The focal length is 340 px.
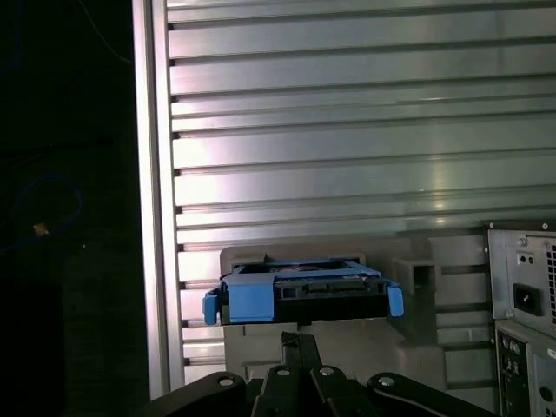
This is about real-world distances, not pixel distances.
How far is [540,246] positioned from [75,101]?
4.477 feet

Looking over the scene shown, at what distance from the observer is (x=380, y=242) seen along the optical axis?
354mm

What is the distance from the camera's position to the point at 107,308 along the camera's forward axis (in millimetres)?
1164

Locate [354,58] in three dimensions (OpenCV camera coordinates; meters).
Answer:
(0.082, -0.165, 0.365)

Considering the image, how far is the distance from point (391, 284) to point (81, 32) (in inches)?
56.13

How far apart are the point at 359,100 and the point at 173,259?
25.8 cm

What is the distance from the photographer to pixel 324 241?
1.181ft

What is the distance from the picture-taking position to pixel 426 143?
0.362m

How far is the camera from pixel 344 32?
0.365 meters

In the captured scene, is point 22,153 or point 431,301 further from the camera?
point 22,153

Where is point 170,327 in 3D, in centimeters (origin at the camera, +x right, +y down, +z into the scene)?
(-11.3, 12.1, 35.8)

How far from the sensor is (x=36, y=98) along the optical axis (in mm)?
1193

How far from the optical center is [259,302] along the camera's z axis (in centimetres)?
20.0

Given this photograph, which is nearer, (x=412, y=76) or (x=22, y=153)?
(x=412, y=76)

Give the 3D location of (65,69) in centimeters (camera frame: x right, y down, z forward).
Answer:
(-74.9, -50.3, 119.6)

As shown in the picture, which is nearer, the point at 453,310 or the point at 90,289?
the point at 453,310

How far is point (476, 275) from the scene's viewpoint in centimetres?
35.6

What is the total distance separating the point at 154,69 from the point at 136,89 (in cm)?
3.0

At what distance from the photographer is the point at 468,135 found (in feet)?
1.186

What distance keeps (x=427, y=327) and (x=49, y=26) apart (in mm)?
1503

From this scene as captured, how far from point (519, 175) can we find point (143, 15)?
437mm
